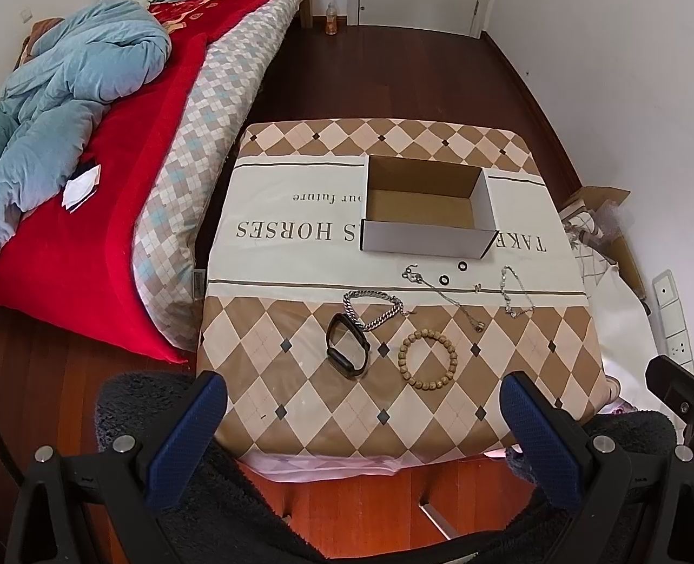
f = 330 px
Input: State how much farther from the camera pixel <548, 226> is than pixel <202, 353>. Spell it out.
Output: three inches
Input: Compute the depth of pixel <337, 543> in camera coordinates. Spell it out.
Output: twenty-four inches
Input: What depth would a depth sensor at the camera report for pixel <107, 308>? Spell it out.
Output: nineteen inches
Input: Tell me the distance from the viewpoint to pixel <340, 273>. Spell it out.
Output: eighteen inches
